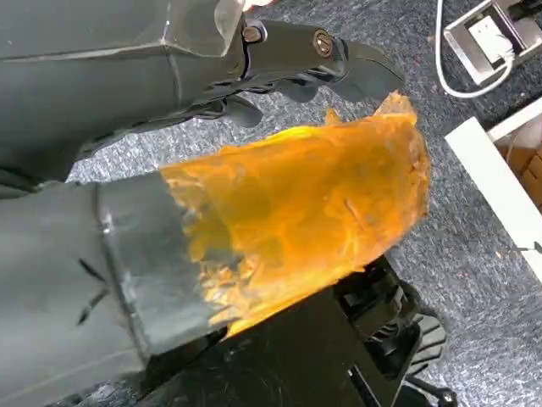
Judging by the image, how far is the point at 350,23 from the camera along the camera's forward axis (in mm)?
625

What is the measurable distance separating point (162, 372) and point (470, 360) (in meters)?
0.62

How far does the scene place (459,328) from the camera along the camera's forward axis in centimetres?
59.7

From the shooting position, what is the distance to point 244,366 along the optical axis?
0.16 m

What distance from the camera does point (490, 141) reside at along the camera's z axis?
0.42m

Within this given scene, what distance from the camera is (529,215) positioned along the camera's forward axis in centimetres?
43.8

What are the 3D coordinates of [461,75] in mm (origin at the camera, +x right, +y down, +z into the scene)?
(314, -212, 567)

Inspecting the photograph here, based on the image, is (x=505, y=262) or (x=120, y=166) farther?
(x=120, y=166)

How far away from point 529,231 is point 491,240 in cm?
10.7

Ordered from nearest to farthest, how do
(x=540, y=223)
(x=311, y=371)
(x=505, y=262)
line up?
(x=311, y=371) < (x=540, y=223) < (x=505, y=262)

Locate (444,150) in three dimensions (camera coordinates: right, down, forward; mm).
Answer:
(292, -89, 585)

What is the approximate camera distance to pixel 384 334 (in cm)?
23.4

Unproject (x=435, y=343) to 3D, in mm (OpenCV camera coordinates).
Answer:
(287, 245, 603)

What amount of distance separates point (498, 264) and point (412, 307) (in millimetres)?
427

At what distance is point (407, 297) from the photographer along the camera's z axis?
0.830ft

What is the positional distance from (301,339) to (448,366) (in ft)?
1.83

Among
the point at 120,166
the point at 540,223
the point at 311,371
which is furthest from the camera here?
the point at 120,166

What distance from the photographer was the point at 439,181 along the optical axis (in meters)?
0.59

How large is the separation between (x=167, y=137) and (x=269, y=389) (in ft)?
2.18

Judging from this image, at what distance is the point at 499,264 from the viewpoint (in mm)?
569

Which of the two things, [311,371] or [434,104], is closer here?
[311,371]

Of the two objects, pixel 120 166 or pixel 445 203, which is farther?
pixel 120 166

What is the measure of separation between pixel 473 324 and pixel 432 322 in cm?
7.0
